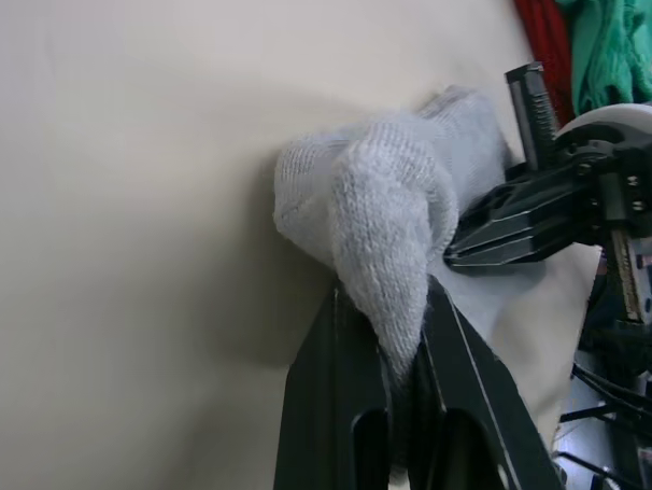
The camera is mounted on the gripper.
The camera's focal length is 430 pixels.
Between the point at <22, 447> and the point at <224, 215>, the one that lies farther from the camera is the point at <224, 215>.
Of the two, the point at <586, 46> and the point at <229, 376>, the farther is the point at <586, 46>.
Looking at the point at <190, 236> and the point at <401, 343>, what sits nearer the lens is the point at <401, 343>.
